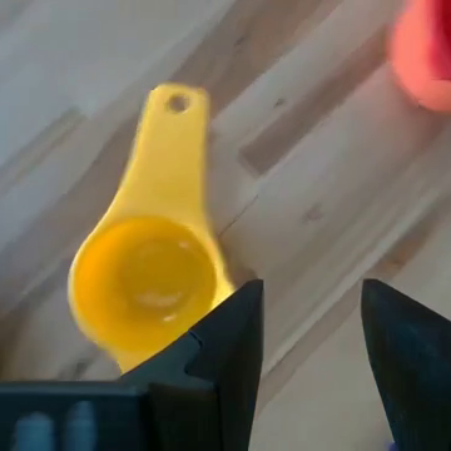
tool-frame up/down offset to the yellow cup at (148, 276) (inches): 1.8 down
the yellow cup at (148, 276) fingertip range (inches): 5.6
